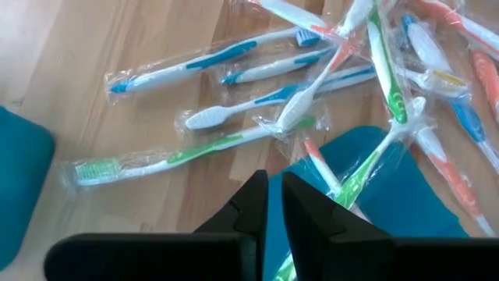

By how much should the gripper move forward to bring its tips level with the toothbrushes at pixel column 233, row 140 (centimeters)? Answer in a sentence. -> That'd be 8.3 centimeters.
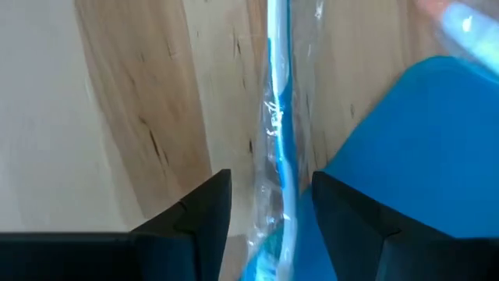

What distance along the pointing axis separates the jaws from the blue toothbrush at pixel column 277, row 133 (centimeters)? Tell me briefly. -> 1.0 centimeters in the pointing direction.
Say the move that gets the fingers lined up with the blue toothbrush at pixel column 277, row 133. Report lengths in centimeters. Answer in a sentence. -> Slide 0.2 centimeters to the right and 2.1 centimeters up.
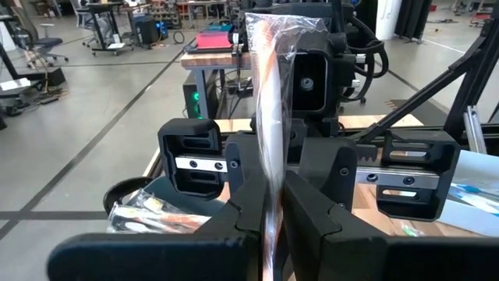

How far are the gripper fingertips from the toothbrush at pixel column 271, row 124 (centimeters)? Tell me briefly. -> Estimated at 2.9 centimeters.
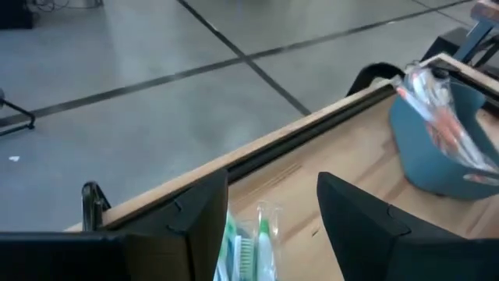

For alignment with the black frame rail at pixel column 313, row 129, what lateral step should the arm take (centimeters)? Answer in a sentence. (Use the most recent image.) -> That's 8.8 centimeters to the right.
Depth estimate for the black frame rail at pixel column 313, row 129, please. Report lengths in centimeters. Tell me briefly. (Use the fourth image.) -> 40.6 centimeters from the camera.
